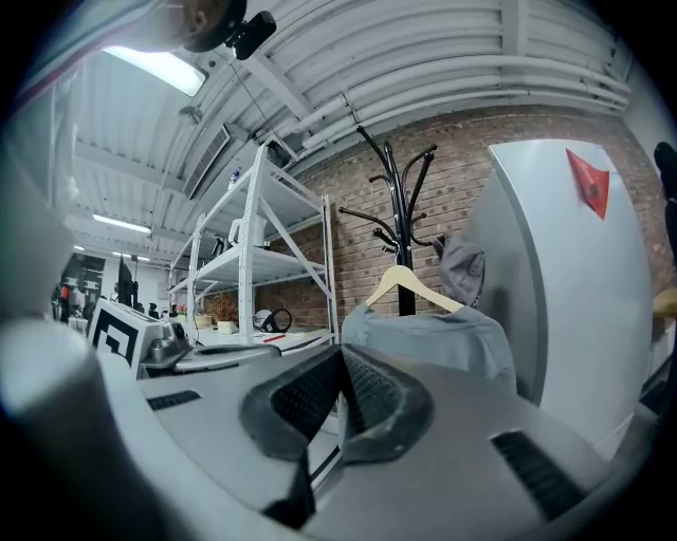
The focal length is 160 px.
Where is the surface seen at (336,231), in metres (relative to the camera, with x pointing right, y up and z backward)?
(-0.022, 0.272, -1.181)

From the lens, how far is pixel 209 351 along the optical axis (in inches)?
5.25

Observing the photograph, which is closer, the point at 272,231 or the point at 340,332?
the point at 340,332

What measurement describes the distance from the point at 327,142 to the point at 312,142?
0.407 ft

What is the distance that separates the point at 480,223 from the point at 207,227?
5.872 feet

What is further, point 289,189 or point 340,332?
point 340,332

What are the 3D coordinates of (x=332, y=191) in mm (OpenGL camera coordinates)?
(-59, 640, -1262)

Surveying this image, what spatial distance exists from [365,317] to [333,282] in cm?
58.8

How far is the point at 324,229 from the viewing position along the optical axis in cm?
111.8

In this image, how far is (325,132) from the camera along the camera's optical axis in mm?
1052

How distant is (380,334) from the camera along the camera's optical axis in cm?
40.2

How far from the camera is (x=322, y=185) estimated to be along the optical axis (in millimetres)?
1331

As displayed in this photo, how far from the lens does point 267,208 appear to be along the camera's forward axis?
67.3 centimetres

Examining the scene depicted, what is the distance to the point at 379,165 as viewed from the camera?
1.08m

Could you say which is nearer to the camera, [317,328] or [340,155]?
[317,328]

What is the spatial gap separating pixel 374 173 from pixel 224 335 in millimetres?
1496

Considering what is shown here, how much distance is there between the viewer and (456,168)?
0.80 metres

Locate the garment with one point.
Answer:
(434, 333)
